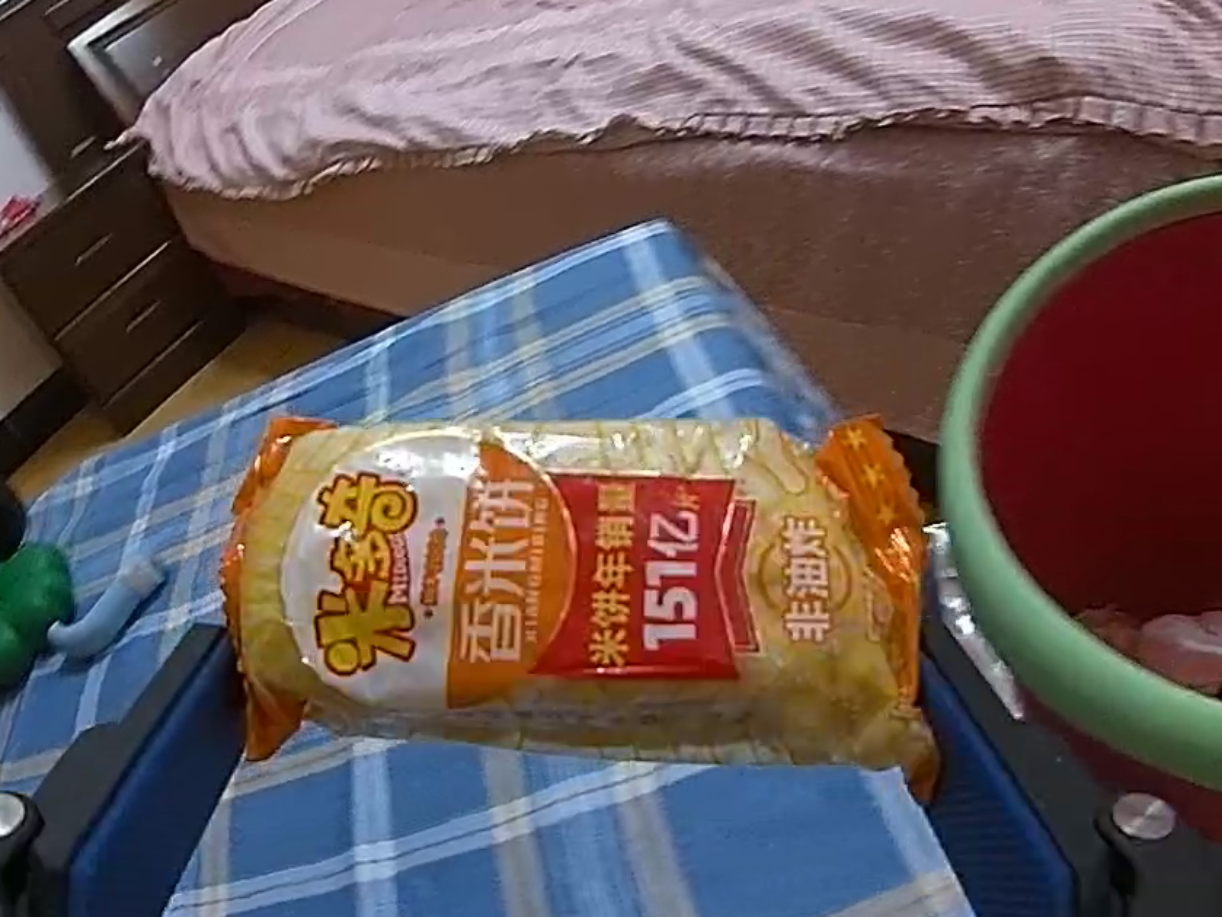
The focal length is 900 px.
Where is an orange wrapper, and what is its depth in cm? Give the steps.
Location: (604, 587)
Endpoints: (579, 750), (580, 424)
Span in pixels = √((580 - 579)² + (750 - 424)²) = 326 px
Physical span ≈ 3.9 cm
Depth = focal length · physical span / span in pixels = 900 · 3.9 / 326 = 10.8 cm
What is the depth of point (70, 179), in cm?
178.7
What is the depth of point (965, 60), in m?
0.638
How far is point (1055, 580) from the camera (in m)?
0.367
